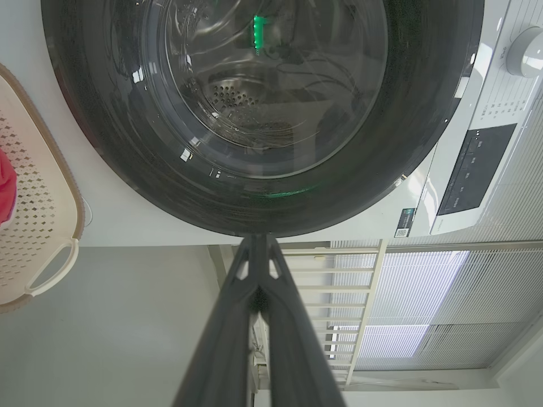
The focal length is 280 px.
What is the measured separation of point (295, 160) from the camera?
447 millimetres

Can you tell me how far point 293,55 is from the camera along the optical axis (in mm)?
393

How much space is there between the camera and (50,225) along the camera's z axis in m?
0.451

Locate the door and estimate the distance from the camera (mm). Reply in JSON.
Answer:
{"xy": [404, 142], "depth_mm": 386}

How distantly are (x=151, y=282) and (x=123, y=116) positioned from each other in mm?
816

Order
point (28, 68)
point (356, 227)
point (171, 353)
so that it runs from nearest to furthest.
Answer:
point (28, 68)
point (356, 227)
point (171, 353)

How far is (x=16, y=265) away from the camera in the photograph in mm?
388

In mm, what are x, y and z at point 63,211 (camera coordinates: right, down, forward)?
(-364, 14, 459)

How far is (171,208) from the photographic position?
445 mm

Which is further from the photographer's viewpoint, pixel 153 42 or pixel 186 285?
pixel 186 285

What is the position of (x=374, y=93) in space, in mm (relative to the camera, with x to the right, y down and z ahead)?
(138, -147, 381)

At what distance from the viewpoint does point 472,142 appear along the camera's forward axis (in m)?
0.440

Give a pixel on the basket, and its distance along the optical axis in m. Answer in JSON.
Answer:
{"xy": [60, 186], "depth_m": 0.448}

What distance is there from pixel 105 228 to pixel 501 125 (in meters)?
0.710

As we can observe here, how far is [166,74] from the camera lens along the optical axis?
40.3 centimetres

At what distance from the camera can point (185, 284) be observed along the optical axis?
1.375 meters

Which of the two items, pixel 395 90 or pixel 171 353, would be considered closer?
pixel 395 90

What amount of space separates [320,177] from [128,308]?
779mm

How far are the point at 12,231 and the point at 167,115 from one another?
338 mm
